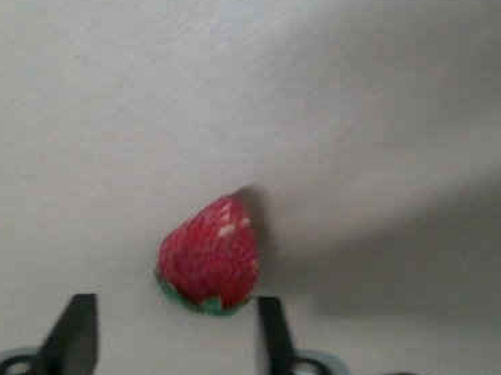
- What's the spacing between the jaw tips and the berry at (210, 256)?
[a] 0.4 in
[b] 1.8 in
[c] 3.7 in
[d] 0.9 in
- d
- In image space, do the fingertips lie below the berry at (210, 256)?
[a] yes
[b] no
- a
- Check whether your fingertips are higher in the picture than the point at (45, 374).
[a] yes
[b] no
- a
